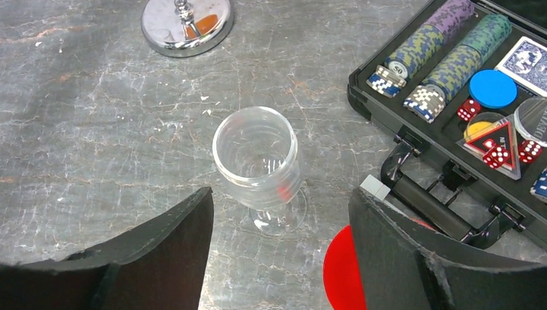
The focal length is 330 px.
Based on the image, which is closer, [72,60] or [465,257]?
[465,257]

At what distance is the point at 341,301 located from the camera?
199mm

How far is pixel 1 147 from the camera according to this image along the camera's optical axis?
0.471 metres

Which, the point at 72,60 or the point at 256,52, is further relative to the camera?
the point at 72,60

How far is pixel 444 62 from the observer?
1.228ft

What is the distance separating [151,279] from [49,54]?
593mm

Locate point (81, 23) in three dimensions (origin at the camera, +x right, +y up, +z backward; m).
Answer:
(-0.321, 0.219, -0.555)

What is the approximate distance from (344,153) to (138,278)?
36.0cm

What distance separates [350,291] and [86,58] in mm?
526

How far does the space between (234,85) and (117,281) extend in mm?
426

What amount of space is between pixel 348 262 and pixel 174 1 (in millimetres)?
452

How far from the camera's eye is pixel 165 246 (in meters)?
0.090

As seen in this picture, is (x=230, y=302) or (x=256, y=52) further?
(x=256, y=52)

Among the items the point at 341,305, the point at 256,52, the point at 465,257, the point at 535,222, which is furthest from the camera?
the point at 256,52

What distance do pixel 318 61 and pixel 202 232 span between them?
0.392 meters

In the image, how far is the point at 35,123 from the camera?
18.99 inches

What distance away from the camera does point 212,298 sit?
1.182ft

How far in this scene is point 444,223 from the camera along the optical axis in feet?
1.128

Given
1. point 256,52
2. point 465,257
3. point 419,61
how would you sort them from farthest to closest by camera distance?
point 256,52, point 419,61, point 465,257

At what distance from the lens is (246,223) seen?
1.278ft

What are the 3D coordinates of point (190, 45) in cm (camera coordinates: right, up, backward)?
(-12.4, 16.3, -49.1)

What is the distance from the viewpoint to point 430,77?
370 mm

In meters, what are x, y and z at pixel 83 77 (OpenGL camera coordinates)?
(-0.289, 0.118, -0.507)
